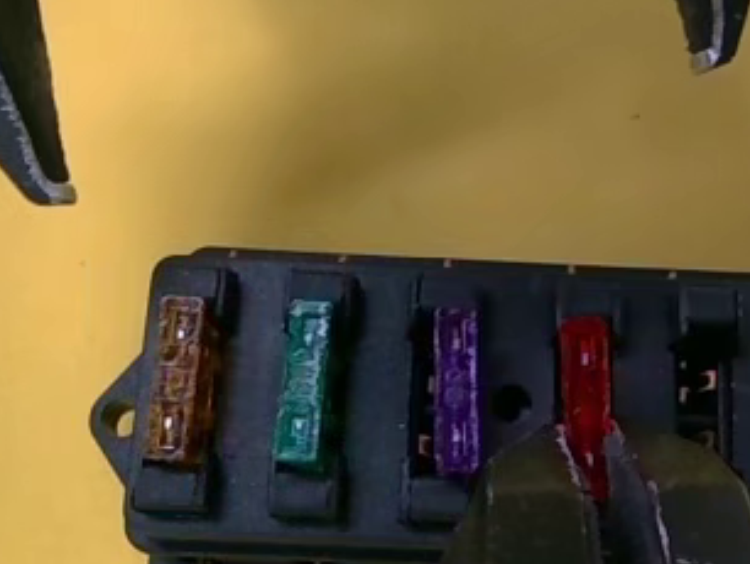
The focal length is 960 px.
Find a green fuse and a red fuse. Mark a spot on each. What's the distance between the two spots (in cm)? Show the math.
Green fuse: pixel (302, 430), depth ≈ 11.6 cm
Red fuse: pixel (582, 337), depth ≈ 11.6 cm
Difference in the image plane ≈ 3.6 cm
Depth difference = 11.6 - 11.6 = 0.0 cm
Distance = sqrt(difference in the image plane^2 + depth difference^2) = sqrt(3.6^2 + 0.0^2) = 3.6 cm
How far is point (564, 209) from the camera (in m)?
0.147
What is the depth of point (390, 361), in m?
0.123
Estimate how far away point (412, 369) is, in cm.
12.3
